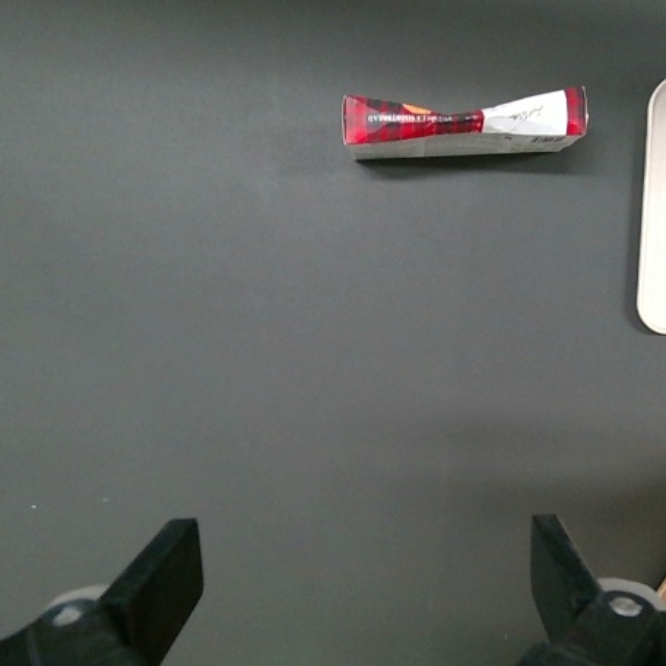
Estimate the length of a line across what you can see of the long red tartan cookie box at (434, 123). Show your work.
Real span ≈ 21.0 cm
Opposite edges: (343, 127), (585, 118)
Apparent span = √((585 − 343)² + (127 − 118)²) = 242 px
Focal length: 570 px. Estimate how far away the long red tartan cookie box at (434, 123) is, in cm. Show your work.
Distance = focal length × real span ÷ apparent span = 570 × 21.0 ÷ 242 = 49.5 cm
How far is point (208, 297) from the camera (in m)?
0.614
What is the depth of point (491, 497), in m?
0.642
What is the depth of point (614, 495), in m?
0.641
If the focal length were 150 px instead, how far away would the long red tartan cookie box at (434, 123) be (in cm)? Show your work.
Distance = focal length × real span ÷ apparent span = 150 × 21.0 ÷ 242 = 13.0 cm
